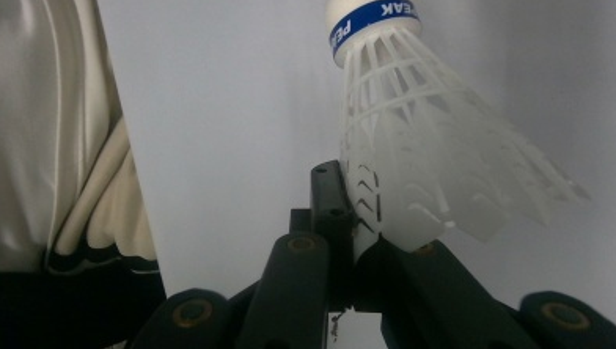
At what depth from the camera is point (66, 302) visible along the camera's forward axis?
310 millimetres

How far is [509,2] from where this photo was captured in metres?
0.144

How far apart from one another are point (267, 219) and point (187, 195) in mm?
48

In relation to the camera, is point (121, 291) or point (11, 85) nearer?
point (11, 85)

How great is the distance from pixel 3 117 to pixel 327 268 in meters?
0.248

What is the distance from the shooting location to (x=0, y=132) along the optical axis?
21.3cm

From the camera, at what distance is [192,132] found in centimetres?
18.2

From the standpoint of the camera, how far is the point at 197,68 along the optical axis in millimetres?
173

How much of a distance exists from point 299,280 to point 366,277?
0.022 meters

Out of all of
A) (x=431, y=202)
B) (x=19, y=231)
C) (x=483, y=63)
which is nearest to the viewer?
(x=431, y=202)

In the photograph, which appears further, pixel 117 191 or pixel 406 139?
pixel 117 191

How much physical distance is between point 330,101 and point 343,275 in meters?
0.106

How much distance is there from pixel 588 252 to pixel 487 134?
14.6 centimetres

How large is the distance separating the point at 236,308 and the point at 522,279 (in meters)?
0.164

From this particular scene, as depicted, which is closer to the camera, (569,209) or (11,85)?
(569,209)

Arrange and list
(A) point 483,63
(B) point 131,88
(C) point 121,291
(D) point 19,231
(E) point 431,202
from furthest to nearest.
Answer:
1. (C) point 121,291
2. (D) point 19,231
3. (B) point 131,88
4. (A) point 483,63
5. (E) point 431,202

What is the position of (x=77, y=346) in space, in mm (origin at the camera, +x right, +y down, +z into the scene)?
(-223, 167, 328)

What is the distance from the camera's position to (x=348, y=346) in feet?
0.641

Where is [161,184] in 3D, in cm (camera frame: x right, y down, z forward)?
(-8.3, 0.6, 19.3)

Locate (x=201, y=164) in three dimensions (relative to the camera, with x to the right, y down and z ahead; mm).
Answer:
(-58, -6, 185)

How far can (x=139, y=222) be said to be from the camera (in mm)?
268

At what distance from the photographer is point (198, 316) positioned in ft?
0.180

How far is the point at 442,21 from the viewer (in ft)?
0.491
